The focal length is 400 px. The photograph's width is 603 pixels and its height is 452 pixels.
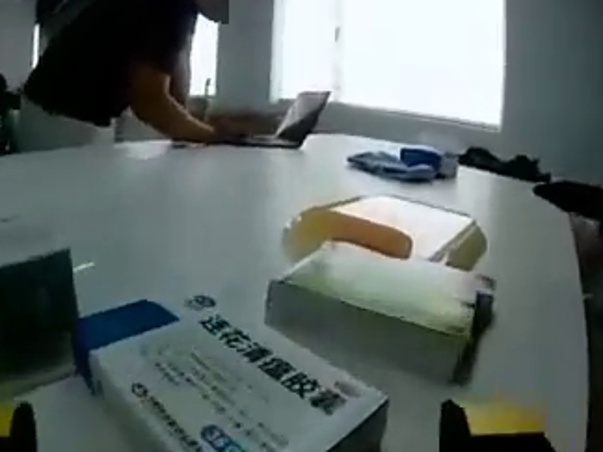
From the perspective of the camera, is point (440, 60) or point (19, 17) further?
point (19, 17)

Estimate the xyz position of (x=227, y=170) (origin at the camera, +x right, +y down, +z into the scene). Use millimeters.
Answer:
(-139, -107, 737)

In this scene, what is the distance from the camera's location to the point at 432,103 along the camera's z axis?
2388 mm

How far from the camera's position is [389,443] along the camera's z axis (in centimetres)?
15.1

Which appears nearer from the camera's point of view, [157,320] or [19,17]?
[157,320]

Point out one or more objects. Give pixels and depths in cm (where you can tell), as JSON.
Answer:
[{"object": "laptop", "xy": [296, 114]}, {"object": "pale box", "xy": [382, 305], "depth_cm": 21.7}, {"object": "flat pale-yellow packet", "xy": [391, 229], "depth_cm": 33.3}, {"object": "blue-and-white medicine box", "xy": [242, 412], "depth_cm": 12.4}]

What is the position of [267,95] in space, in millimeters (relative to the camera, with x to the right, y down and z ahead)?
(-270, -1089, 3161)

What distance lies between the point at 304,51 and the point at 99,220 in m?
2.884

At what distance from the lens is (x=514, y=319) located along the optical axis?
267 mm

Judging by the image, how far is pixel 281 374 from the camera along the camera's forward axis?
14.7 cm

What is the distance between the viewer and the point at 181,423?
4.48 inches

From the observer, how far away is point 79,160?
2.423ft

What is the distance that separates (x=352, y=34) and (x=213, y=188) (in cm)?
249.5

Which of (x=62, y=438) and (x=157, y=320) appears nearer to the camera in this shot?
(x=62, y=438)

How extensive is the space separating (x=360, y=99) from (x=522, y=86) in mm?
1172

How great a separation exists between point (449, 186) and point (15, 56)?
5742mm

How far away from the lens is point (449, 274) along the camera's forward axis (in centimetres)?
27.3

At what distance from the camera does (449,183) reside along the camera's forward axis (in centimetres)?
86.4
